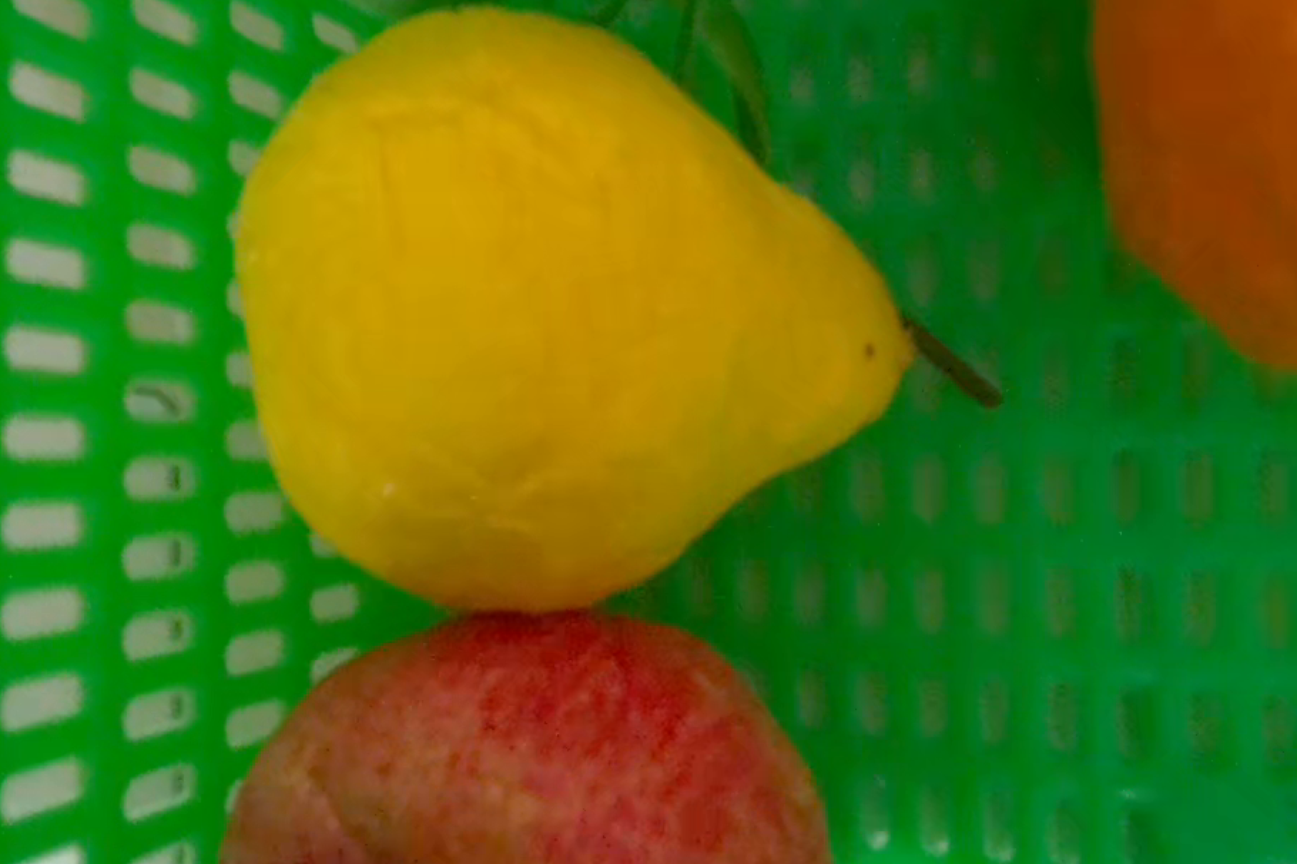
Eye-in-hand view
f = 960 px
### If the red apple were slid to the yellow pear, which way would it move in the image, down or up?
(A) up
(B) down
(A)

### Is the yellow pear less than 2.2cm wide?
(A) No
(B) Yes
(A)

